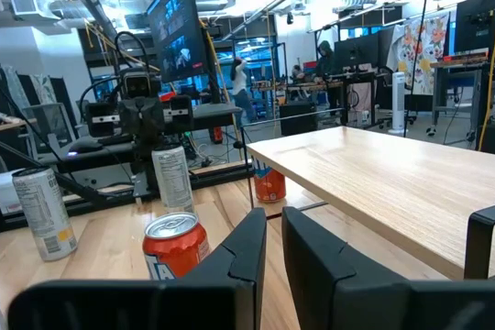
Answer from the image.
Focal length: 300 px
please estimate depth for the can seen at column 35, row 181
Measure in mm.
~464 millimeters.

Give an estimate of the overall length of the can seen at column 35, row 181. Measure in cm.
~15.9 centimeters.

